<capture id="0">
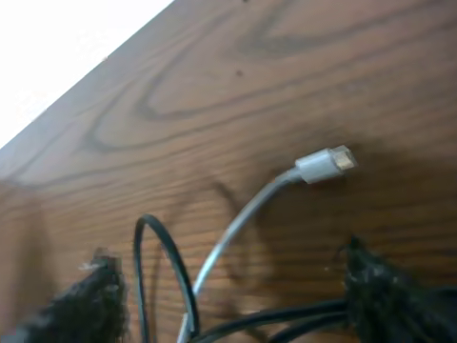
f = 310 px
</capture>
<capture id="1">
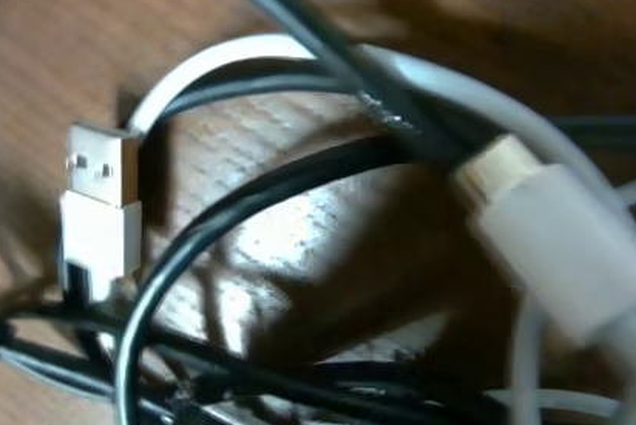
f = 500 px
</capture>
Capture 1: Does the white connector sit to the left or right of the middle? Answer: left
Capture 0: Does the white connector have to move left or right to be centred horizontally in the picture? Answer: left
